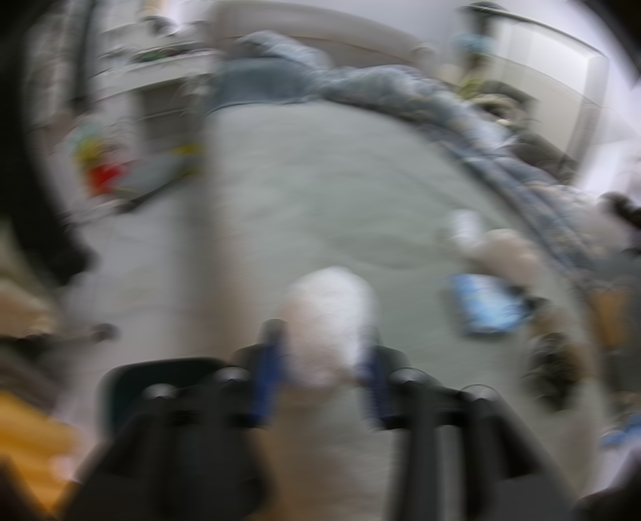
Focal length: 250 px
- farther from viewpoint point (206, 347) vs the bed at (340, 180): point (206, 347)
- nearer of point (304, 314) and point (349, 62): point (304, 314)
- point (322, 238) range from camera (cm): 23.7
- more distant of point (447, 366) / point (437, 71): point (437, 71)
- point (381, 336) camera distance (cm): 17.0
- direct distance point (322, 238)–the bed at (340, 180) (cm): 12.5
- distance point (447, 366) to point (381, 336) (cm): 5.7
